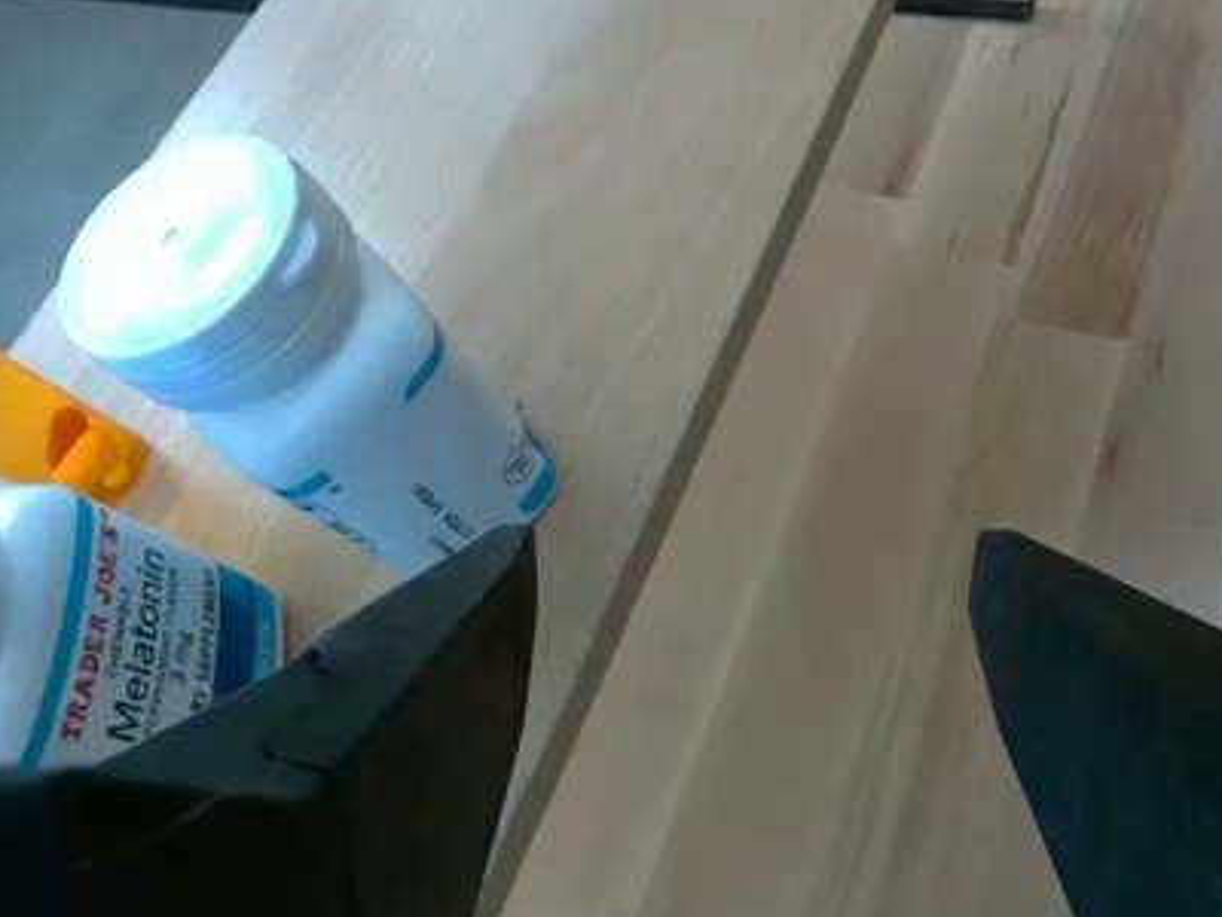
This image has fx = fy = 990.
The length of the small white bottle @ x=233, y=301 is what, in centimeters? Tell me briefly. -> Around 8.8 cm, longest side.
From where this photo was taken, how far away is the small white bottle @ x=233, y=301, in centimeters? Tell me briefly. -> Roughly 12.9 cm from the viewpoint.
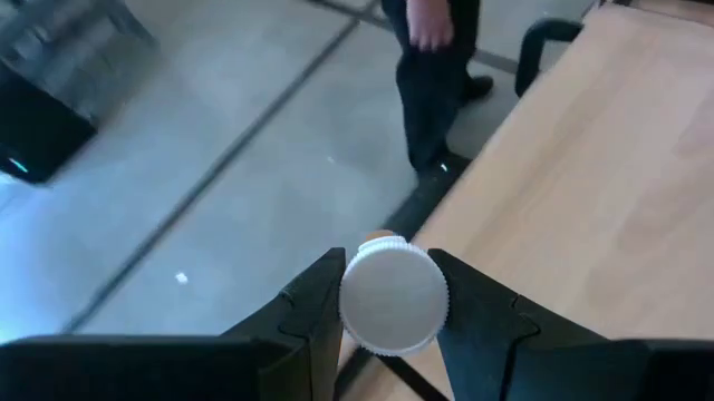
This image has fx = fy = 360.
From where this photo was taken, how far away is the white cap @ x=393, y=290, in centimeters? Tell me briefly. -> Roughly 8.3 cm from the viewpoint.
